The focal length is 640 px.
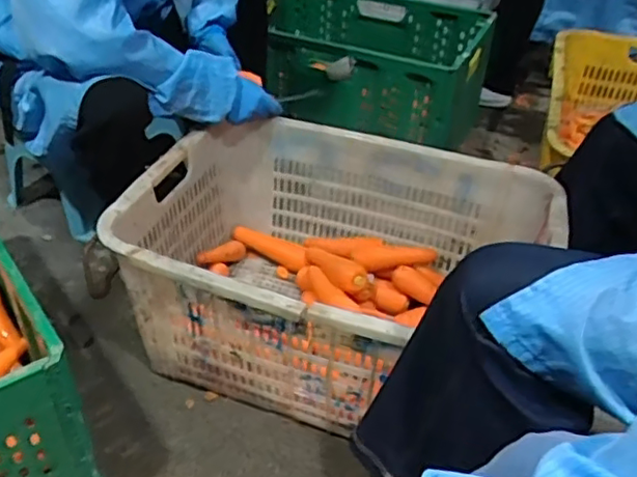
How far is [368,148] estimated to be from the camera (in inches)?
43.25

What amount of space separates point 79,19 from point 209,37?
0.327m

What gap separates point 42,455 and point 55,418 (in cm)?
5.6

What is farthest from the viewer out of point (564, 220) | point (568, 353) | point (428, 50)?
point (428, 50)

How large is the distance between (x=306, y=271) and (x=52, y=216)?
0.638m

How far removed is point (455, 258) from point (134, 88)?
24.18 inches

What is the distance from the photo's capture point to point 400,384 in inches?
29.06

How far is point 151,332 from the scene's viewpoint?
94.5 cm

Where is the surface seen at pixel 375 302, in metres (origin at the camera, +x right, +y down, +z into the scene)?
(0.098, 0.111, 1.139)

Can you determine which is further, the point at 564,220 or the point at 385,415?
the point at 564,220

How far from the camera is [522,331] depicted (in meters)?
0.573

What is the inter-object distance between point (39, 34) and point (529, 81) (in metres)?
1.484

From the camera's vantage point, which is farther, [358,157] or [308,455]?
[358,157]

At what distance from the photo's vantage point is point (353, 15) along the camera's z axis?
1770 mm

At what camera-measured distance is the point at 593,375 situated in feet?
1.882

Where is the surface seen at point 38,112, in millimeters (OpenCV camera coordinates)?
(-468, -211, 1051)

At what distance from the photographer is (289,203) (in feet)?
3.978

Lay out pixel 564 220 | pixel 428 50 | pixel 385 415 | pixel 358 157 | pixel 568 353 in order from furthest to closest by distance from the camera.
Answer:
pixel 428 50 > pixel 358 157 > pixel 564 220 > pixel 385 415 > pixel 568 353

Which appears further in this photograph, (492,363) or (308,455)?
(308,455)

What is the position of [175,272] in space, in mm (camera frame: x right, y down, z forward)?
(-180, 42, 804)

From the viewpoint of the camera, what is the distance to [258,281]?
1184 millimetres

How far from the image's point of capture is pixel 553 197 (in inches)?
37.64

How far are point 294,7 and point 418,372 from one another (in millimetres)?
1389
